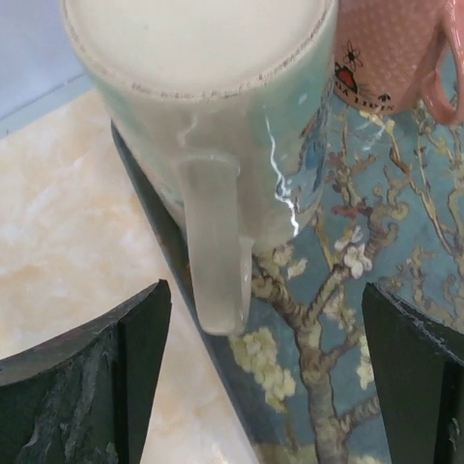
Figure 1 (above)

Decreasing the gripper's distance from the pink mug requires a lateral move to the right.
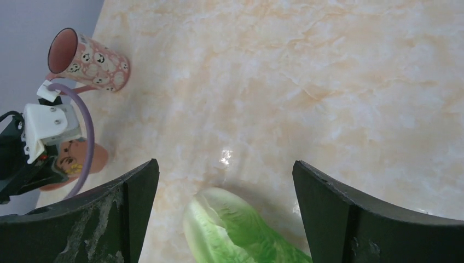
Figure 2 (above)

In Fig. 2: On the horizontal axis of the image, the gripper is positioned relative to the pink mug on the right.
